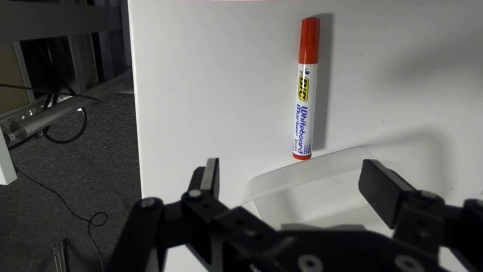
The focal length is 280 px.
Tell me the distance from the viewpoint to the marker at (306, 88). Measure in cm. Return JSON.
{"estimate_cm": 25.5}

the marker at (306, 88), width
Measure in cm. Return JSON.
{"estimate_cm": 1.7}

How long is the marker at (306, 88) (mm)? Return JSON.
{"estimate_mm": 134}

